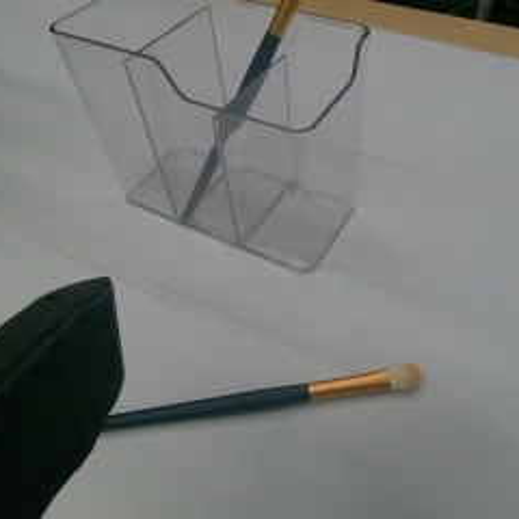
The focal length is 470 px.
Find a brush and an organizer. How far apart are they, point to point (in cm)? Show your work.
Brush: at (401, 379), depth ≈ 19.6 cm
Organizer: at (286, 135), depth ≈ 17.6 cm
Offset in the image plane ≈ 10.7 cm
Depth offset = 19.6 - 17.6 = 2.0 cm
Straight-line distance = √(offset in the image plane² + depth offset²) = √(10.7² + 2.0²) = 10.9 cm
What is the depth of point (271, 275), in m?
0.242
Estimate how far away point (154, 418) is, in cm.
19.2
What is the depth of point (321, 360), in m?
0.211
